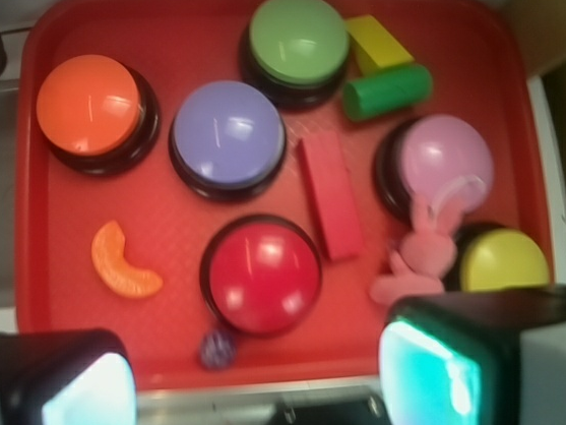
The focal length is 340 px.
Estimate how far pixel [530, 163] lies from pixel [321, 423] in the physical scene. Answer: 27 cm.
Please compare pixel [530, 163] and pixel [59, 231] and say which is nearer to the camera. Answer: Pixel [59, 231].
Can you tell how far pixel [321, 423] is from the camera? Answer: 22 cm.
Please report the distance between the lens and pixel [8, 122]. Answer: 24 cm.
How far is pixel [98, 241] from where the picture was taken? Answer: 22 cm.
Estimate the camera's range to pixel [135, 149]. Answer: 23 cm.
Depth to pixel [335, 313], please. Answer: 25 cm.
